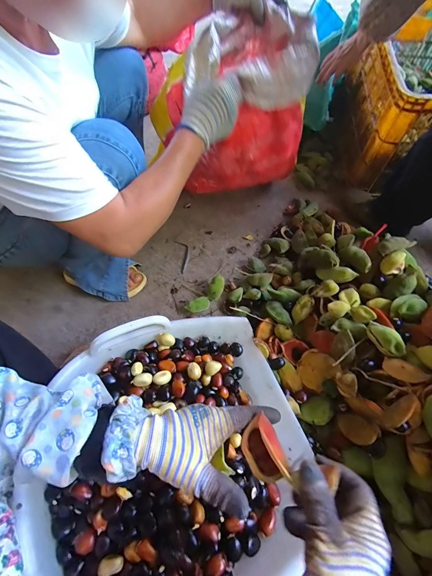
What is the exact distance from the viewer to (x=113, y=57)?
55.8 centimetres

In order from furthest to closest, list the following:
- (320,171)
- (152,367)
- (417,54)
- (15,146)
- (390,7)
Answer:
(417,54) > (320,171) > (390,7) > (152,367) > (15,146)

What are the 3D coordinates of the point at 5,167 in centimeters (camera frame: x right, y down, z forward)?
(-26.4, -15.2, 33.0)

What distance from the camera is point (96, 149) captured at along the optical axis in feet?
1.389

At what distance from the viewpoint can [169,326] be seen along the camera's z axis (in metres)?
0.517

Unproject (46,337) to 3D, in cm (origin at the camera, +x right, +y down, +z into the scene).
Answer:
(-44.5, 13.0, 68.8)

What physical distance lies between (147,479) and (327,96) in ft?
3.888

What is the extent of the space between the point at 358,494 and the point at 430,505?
27.2cm

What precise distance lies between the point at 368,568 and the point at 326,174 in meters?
0.993

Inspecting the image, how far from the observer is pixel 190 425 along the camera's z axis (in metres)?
0.274

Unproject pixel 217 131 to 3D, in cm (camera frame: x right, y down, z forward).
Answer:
(0.3, -29.7, 49.7)

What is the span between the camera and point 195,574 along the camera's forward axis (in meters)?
0.343

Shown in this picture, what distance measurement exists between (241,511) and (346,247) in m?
0.569

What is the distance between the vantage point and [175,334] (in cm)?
53.1

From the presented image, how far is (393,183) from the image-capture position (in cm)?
71.0

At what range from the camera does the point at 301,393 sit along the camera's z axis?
505 millimetres

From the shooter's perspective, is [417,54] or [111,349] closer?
[111,349]

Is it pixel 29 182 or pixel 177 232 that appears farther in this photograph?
pixel 177 232

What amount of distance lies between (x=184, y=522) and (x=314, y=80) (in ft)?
3.963

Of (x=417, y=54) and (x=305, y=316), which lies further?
(x=417, y=54)

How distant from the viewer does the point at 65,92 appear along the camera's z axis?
402mm

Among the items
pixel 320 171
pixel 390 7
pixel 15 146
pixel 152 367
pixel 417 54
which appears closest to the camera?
pixel 15 146

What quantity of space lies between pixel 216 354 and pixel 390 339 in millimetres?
314
